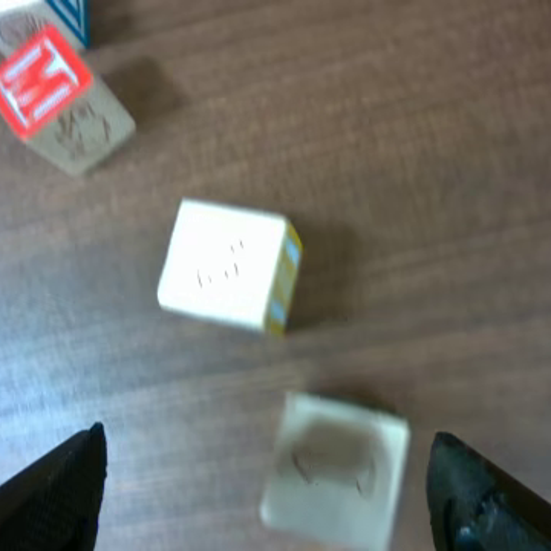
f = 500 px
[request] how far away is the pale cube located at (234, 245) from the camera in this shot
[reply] The pale cube located at (234, 245) sits about 13.4cm away.
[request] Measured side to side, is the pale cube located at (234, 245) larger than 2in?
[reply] no
